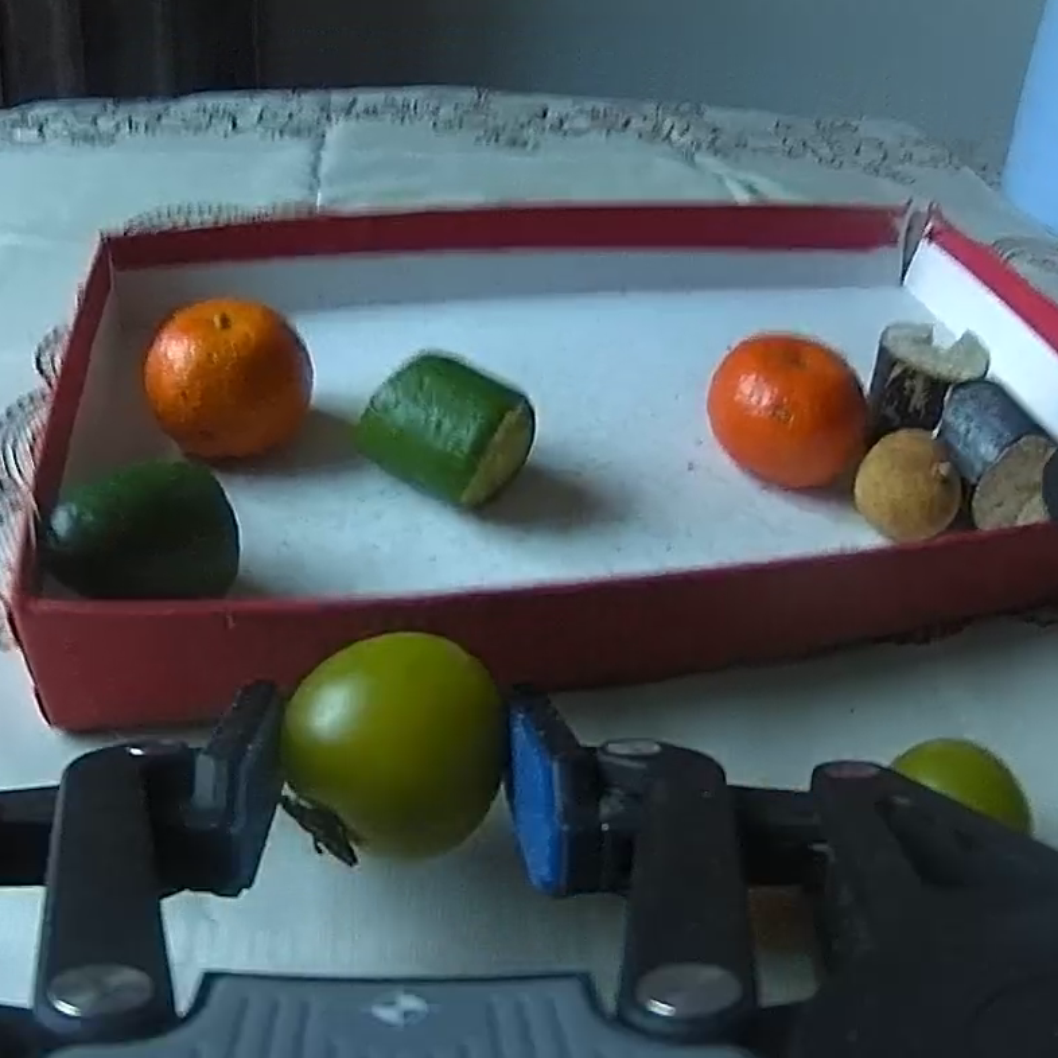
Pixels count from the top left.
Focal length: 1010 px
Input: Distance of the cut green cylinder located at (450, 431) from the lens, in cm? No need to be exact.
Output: Roughly 23 cm.
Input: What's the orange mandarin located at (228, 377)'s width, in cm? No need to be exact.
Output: Roughly 4 cm.
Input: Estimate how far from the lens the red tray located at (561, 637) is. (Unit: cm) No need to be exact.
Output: About 18 cm.
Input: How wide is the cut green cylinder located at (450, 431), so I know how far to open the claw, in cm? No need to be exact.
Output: About 4 cm across.
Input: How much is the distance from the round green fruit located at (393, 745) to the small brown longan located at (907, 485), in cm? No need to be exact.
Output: Around 16 cm, point to point.
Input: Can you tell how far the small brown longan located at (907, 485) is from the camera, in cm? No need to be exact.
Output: 23 cm from the camera.
